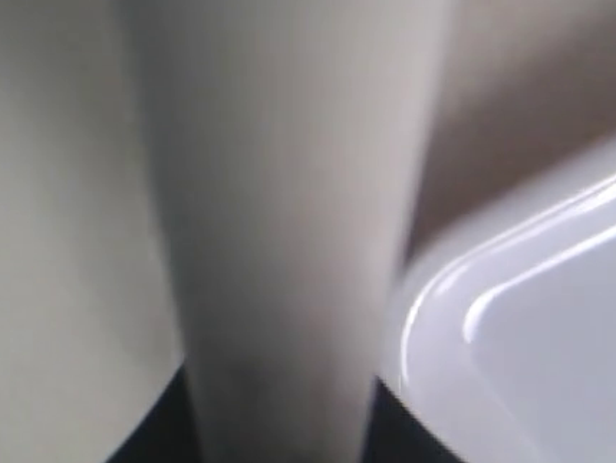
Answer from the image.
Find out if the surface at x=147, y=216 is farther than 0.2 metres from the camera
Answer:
No.
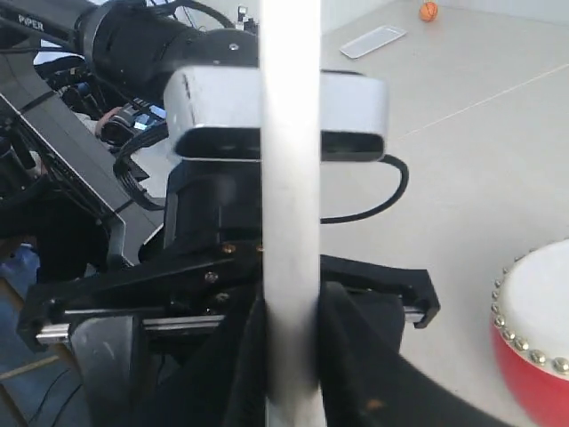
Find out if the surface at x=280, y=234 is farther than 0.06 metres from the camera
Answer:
Yes.
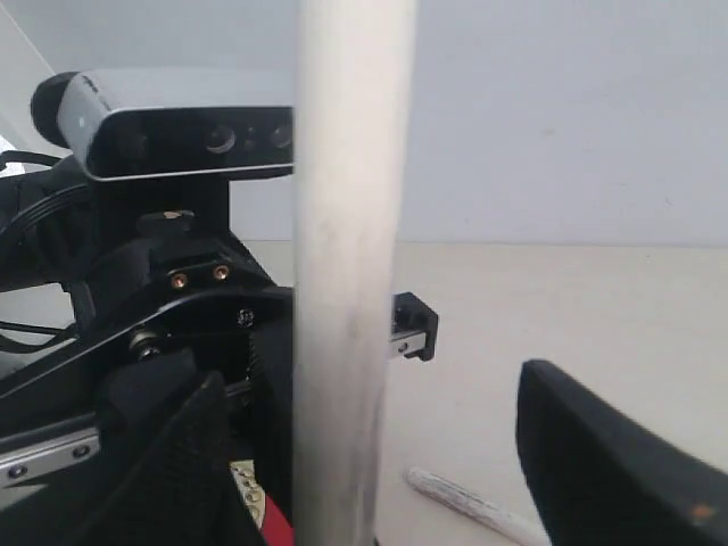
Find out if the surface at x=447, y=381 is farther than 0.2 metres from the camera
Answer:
Yes.
